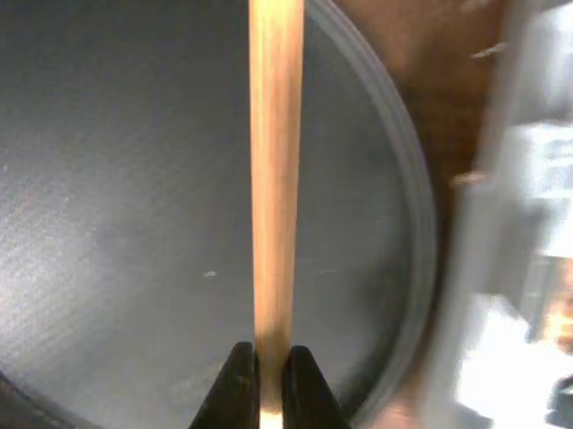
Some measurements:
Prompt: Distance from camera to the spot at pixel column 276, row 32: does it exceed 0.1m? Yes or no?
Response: no

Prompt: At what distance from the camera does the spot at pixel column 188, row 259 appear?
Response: 0.270m

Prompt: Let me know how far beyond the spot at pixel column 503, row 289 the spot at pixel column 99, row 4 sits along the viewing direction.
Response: 0.041m

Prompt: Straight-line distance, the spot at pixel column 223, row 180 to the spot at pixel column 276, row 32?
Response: 0.184m

